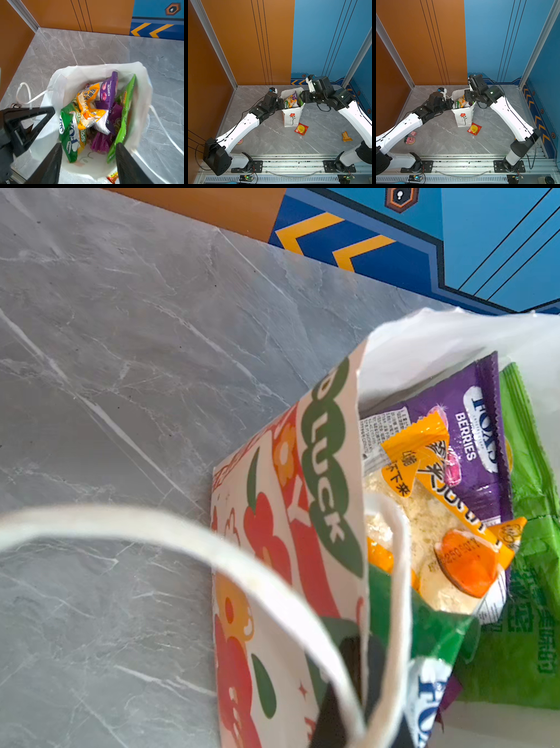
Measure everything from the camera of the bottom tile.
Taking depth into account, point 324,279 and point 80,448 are 342 millimeters apart.
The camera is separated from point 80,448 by 334 millimeters.
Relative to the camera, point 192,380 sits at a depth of 381 millimeters.
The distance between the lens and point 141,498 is 334 millimeters.
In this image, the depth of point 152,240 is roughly 420 millimeters.
